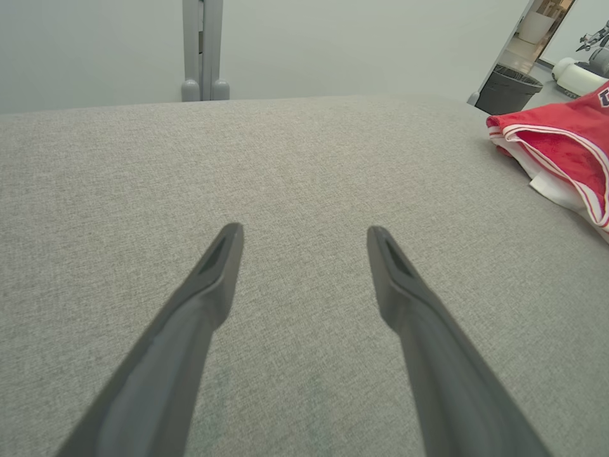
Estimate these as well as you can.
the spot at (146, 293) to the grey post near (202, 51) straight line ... 64.7cm
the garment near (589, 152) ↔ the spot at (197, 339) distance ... 48.5cm
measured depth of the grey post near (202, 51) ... 64.4cm
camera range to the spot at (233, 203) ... 23.3cm
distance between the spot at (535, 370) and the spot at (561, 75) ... 339.8cm
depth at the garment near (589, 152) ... 36.5cm
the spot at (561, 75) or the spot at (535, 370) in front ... the spot at (535, 370)
